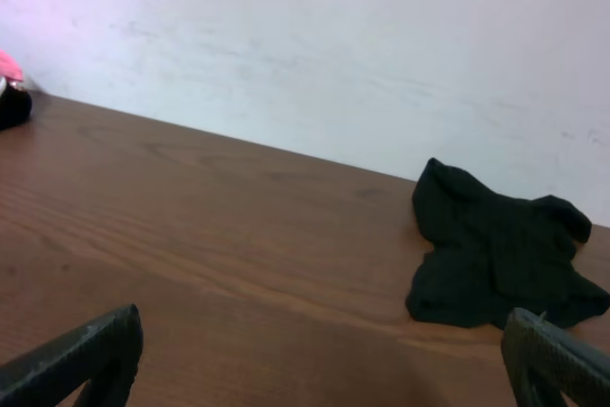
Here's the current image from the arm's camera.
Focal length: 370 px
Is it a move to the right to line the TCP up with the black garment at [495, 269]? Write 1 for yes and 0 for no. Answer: 1
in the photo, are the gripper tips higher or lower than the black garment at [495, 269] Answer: lower
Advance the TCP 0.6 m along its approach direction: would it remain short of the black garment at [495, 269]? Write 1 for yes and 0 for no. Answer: 0
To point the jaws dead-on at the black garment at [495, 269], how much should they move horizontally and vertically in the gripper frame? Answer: right 0.181 m / down 0.154 m
